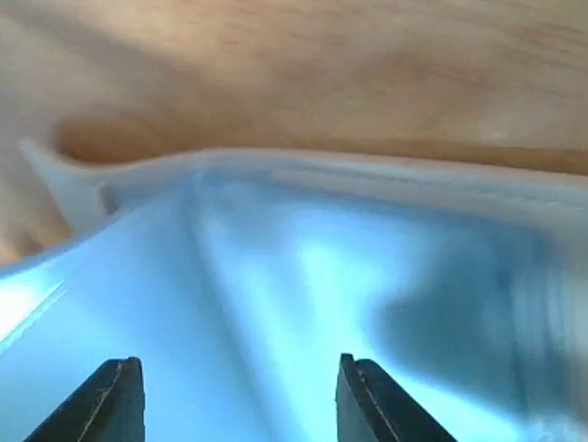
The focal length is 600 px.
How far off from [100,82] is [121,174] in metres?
0.022

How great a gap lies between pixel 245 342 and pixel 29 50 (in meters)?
0.092

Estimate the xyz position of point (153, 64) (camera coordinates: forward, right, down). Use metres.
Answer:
(0.115, -0.028, -0.031)

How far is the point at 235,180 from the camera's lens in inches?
4.40

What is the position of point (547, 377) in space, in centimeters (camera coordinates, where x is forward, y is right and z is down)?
(8.8, 3.5, 2.2)

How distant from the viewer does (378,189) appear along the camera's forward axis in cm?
9.1

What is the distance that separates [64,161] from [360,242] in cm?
9.2

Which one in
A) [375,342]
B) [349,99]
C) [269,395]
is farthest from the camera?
[269,395]

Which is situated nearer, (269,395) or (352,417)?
(352,417)

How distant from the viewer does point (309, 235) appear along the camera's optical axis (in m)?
0.106

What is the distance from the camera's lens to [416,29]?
0.077m

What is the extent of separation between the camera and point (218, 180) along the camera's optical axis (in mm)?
115

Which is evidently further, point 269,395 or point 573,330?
point 269,395

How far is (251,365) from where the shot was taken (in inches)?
5.54

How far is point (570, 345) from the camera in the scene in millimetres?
83

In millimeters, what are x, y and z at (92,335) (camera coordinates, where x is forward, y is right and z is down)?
(123, -42, 24)

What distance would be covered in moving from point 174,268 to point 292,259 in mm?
31

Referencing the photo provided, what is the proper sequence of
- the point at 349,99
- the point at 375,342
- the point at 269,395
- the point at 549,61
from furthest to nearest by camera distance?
the point at 269,395 > the point at 375,342 > the point at 349,99 > the point at 549,61

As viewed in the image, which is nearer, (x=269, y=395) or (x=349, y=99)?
(x=349, y=99)

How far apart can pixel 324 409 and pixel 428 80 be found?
0.080 meters

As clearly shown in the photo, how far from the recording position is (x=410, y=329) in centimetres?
10.2

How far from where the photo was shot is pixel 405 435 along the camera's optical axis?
0.227ft
